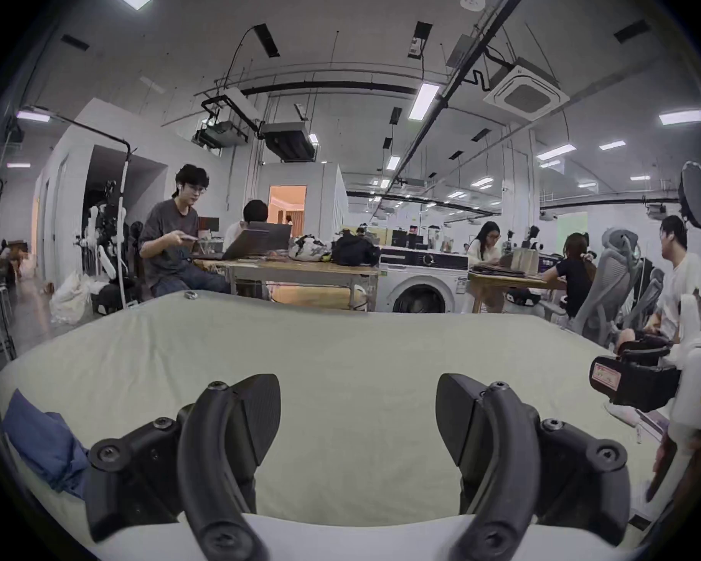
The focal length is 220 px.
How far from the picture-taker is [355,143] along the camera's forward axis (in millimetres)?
6723

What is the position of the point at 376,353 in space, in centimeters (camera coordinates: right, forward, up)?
(7.2, 57.9, -20.3)

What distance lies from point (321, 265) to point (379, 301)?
42.5 cm

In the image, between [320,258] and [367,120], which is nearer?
[320,258]

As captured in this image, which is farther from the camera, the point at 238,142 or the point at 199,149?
the point at 238,142

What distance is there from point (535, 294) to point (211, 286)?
4783 millimetres

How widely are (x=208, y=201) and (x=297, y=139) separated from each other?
2.680 metres

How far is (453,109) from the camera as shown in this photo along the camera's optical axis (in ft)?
15.007

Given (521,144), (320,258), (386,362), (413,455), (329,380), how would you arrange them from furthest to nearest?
(521,144)
(320,258)
(386,362)
(329,380)
(413,455)

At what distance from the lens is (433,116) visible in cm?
335.8

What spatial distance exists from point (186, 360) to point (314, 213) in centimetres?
592.2

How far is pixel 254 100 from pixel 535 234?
739.6cm

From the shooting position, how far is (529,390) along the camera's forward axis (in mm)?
362

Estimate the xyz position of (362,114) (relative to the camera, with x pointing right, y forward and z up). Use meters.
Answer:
(0.344, 5.540, 5.159)

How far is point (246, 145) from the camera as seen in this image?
483.7 centimetres

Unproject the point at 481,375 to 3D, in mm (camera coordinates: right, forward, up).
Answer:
(328, 453, -242)

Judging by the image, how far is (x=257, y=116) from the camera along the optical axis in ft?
11.507

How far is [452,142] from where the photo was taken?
634.2 centimetres

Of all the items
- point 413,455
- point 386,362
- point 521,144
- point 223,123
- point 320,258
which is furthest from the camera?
point 521,144

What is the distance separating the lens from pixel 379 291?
1288 mm

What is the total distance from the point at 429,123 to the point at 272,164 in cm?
438.4

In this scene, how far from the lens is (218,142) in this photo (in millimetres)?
4269

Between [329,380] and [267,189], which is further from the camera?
[267,189]
